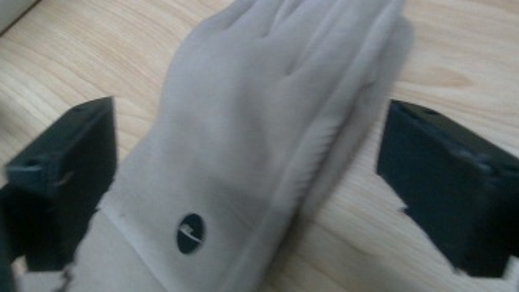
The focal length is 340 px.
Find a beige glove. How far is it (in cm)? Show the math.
Position in the image: (283, 68)
Endpoints: (163, 90), (329, 189)
Apparent size = √((329 - 163)² + (189 - 90)²) = 193 px
True size ≈ 9.0 cm
Depth = focal length · true size / apparent size = 340 · 9.0 / 193 = 15.9 cm
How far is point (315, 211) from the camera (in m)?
0.150
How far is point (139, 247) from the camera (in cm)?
14.6
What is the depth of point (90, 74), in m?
0.225
